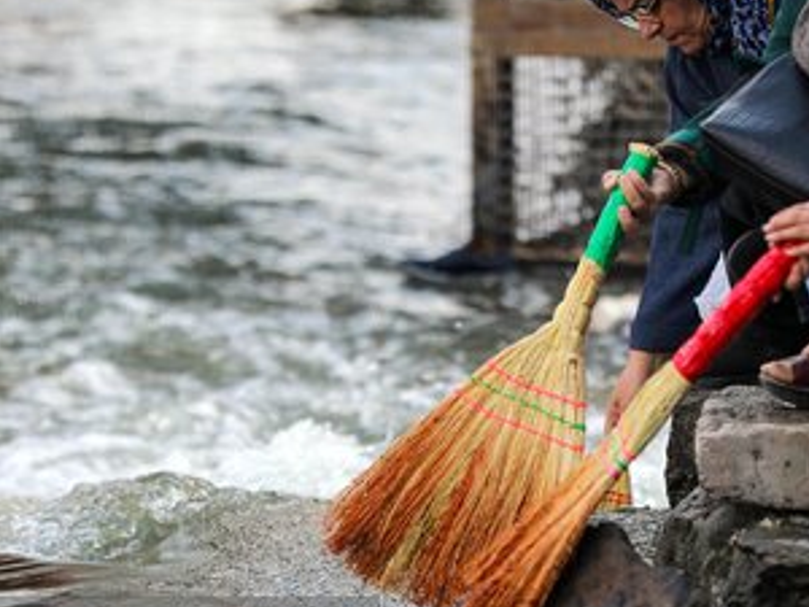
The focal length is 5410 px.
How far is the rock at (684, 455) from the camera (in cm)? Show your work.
Edges: (693, 389), (677, 503)
Real size ≈ 26.0 cm
Size in the image = √((693 − 677)² + (503 − 389)²) = 115 px
Distance = focal length × real size / size in the image = 5410 × 26.0 / 115 = 1223.1 cm
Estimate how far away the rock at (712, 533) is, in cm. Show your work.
Edges: (726, 498), (686, 577)
Real size ≈ 17.6 cm
Size in the image = √((726 − 686)² + (577 − 498)²) = 89 px
Distance = focal length × real size / size in the image = 5410 × 17.6 / 89 = 1069.8 cm
